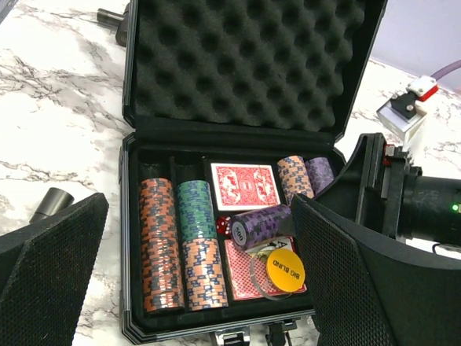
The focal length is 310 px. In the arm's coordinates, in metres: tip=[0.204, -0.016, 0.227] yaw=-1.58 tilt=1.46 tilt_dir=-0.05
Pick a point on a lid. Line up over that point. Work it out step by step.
Lid: pixel (257, 47)
Spot straight below the gripper: (143, 278)
Offset right in the picture ~ 0.098 m
Offset up in the picture ~ 0.266 m
Picture right, in the arm's axes = (cos(yaw), sin(yaw)) = (cos(-1.58), sin(-1.58)) = (-0.009, -1.000)
Picture up, in the arm's axes = (-sin(yaw), cos(yaw)) = (1.000, -0.009)
Move = offset right * picture right + offset up * picture up = 0.098 * (-0.009, -1.000) + 0.266 * (1.000, -0.009) = (0.265, -0.100) m
New position = tip + move = (0.204, -0.016) + (0.265, -0.100) = (0.469, -0.116) m
Distance to move = sqrt(0.265**2 + (-0.100)**2) = 0.283 m
Lined up before the move (within 0.02 m)? 0.283 >= 0.02, so no
